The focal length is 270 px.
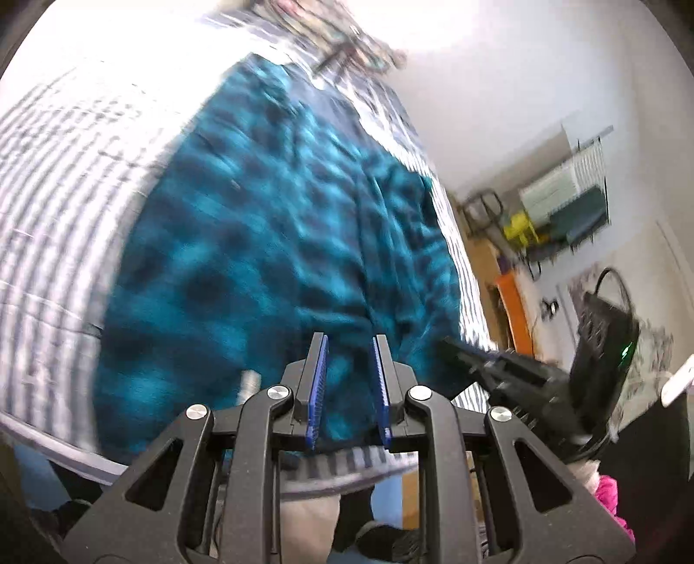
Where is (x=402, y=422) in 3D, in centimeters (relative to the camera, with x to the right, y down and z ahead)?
(1.7, 4.6, 7.3)

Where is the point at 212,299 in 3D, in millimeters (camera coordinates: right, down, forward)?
(-94, 17, 167)

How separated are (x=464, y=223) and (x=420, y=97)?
44.39 inches

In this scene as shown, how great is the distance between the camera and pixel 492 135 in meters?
1.652

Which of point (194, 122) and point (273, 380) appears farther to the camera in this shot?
point (194, 122)

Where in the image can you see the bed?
(52, 182)

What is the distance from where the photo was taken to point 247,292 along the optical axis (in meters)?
0.188

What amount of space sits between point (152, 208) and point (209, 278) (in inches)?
3.02

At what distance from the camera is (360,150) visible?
0.465m

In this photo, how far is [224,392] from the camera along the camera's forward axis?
0.476 ft

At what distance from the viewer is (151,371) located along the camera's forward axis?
0.388ft

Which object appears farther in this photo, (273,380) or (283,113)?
(283,113)

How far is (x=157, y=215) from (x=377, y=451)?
293 mm

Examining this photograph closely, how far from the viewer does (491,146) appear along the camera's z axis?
175.3 centimetres

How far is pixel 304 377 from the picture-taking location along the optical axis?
9.0cm

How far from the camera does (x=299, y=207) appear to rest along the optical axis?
269 millimetres

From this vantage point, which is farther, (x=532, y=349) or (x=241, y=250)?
(x=532, y=349)

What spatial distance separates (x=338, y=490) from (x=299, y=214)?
0.276m
